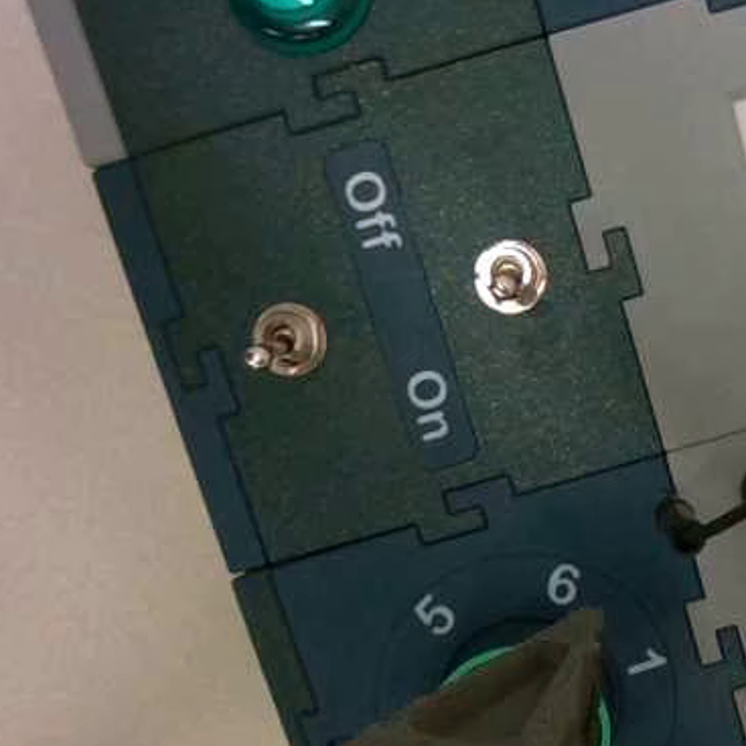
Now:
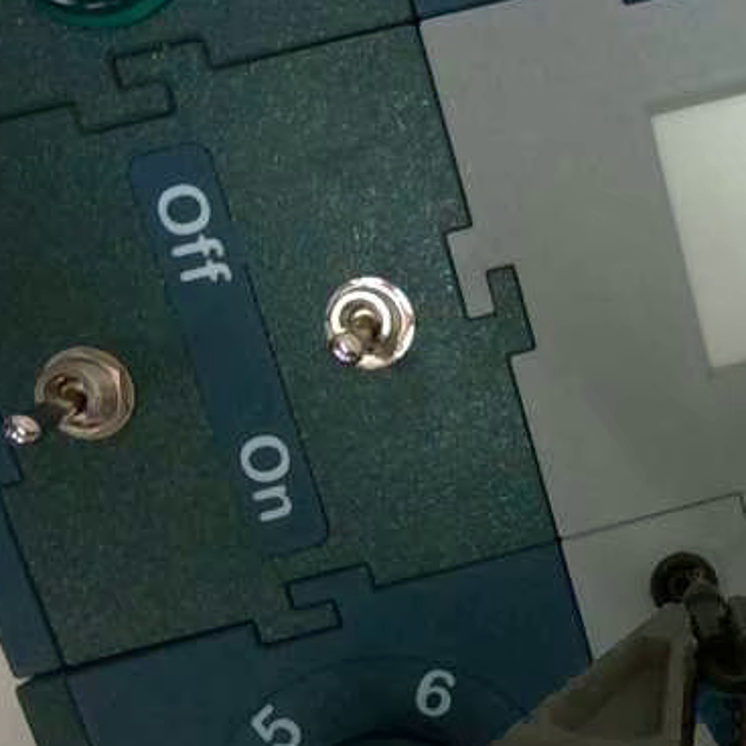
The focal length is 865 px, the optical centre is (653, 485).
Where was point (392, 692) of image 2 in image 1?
[528, 583]
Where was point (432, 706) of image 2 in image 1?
[561, 595]
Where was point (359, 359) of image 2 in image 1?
[504, 306]
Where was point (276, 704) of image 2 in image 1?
[435, 593]
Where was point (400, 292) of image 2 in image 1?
[535, 251]
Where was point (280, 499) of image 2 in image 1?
[439, 423]
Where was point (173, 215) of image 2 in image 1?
[357, 196]
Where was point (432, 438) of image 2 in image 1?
[561, 370]
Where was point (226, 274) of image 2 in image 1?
[397, 241]
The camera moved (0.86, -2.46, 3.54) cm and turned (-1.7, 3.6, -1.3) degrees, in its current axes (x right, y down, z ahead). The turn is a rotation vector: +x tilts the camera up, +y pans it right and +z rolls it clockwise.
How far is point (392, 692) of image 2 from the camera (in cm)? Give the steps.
In image 1: (528, 583)
Lens distortion: small
With the camera's turn undone = (528, 583) rotated by (1.7, -3.6, 1.3) degrees = (470, 555)
Parallax in y = 555 - 692 = -137 px
Pixels from centre = 555 - 485 = 70 px
Depth = (focal length * move down - pixels from centre * move ahead) / parallax = (865 * (-2.46) - 70 * 3.54) / (-137) = (-2127.9 - 247.8) / (-137) = -2375.7 / (-137) = 17.3 cm
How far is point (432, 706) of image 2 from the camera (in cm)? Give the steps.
In image 1: (561, 595)
Lens distortion: small
With the camera's turn undone = (561, 595) rotated by (1.7, -3.6, 1.3) degrees = (504, 567)
Parallax in y = 567 - 706 = -139 px
Pixels from centre = 567 - 485 = 82 px
Depth = (focal length * move down - pixels from centre * move ahead) / parallax = (865 * (-2.46) - 82 * 3.54) / (-139) = (-2127.9 - 290.28) / (-139) = -2418.18 / (-139) = 17.4 cm
